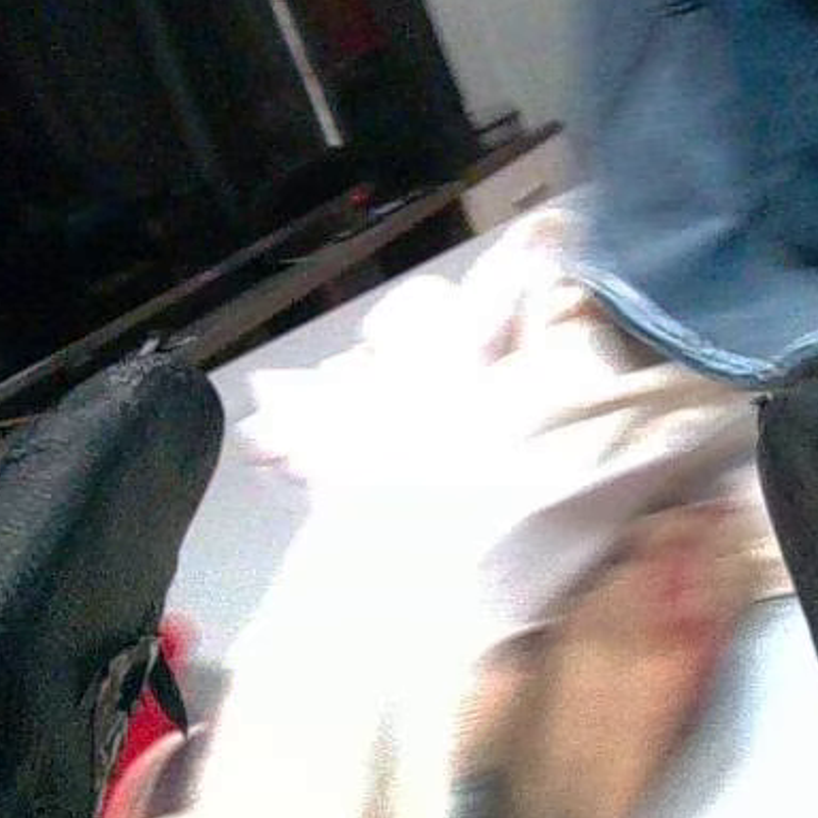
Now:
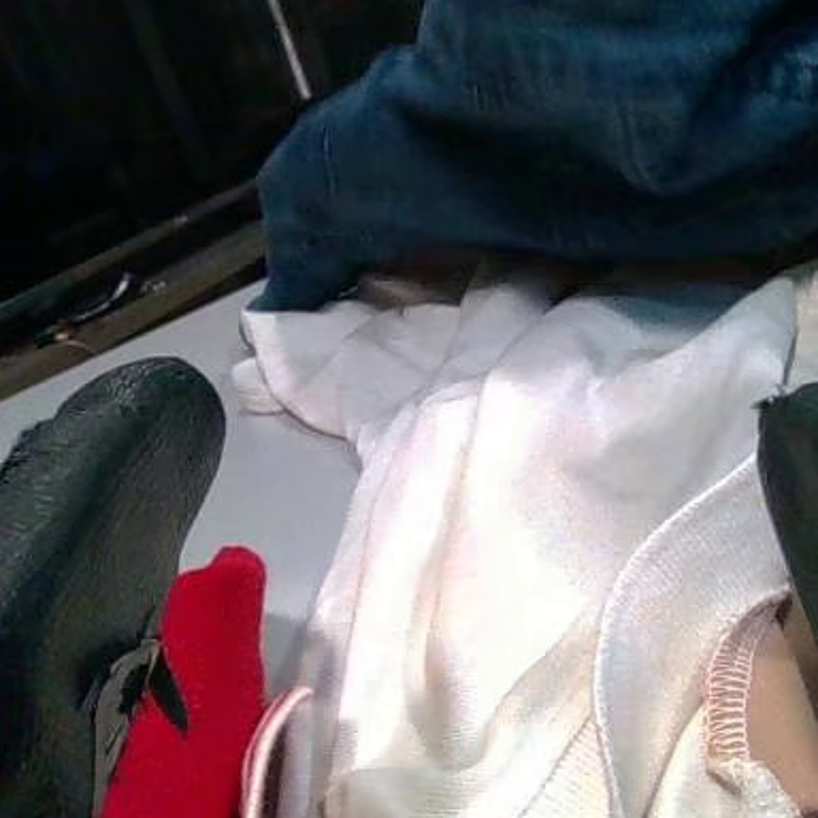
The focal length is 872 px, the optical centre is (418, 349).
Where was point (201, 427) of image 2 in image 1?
on the gripper
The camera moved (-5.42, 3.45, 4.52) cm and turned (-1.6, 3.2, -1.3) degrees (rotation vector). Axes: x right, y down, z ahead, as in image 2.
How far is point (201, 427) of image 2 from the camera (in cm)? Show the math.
Same point in image 1: it moves with the camera, so can't triangulate
Depth ≈ 10.0 cm
